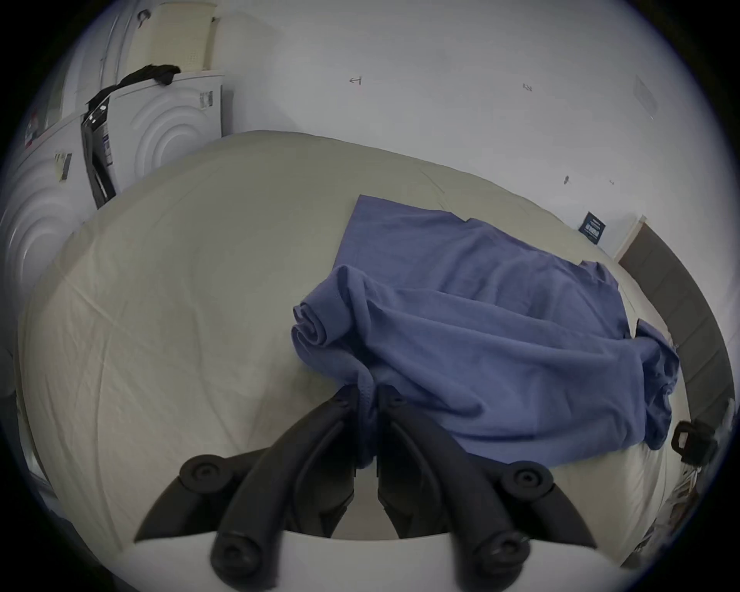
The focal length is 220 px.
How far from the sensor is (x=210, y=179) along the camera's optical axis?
30.6 centimetres

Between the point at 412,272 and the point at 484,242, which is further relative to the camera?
the point at 484,242

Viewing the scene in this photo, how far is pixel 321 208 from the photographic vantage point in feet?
0.873

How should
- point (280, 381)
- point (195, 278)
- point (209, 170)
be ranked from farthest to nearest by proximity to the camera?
point (209, 170)
point (195, 278)
point (280, 381)

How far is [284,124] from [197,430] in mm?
1105

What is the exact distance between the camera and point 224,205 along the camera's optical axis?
0.243m

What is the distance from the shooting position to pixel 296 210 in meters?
0.253

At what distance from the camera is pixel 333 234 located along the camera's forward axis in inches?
9.01

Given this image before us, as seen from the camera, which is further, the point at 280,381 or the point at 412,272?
the point at 412,272

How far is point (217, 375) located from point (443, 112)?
0.970 m

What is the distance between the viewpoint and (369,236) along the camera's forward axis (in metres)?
0.235

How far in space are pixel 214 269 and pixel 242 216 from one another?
100 millimetres

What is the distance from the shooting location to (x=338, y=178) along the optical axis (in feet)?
1.173

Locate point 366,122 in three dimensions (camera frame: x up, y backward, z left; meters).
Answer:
(0.697, -0.690, 0.015)

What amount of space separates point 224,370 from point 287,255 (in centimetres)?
11.9

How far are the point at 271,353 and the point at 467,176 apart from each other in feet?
2.596

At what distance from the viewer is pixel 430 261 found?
22.5cm

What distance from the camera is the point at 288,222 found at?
0.232 metres

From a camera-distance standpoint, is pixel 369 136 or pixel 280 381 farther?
pixel 369 136

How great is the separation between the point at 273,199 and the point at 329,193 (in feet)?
0.280

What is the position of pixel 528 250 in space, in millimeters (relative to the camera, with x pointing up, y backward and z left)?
(74, -284, -250)

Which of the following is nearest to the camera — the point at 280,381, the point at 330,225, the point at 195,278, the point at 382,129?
the point at 280,381

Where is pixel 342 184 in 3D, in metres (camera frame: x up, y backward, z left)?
(0.189, -0.336, 0.047)
